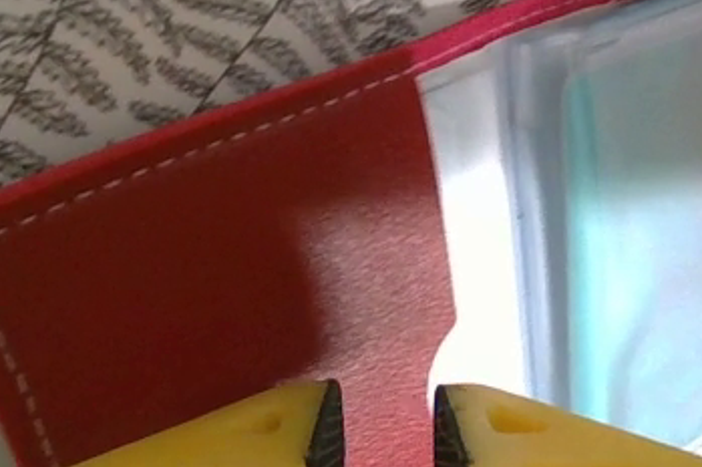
Q1. The gripper should point straight at the teal card near x=642, y=220. How far must it move in each in-plane direction?
A1. right by 41mm / up by 4mm

Q2. Relative to my fingertips, how far to the side is the red cover near x=190, y=250?
A2. left by 23mm

Q3. How far forward of the tool tip is the teal card near x=642, y=220, along the tool axis?
A3. roughly 38mm

Q4. Guess how far the red cover near x=190, y=250 is from the lens.
A4. roughly 88mm

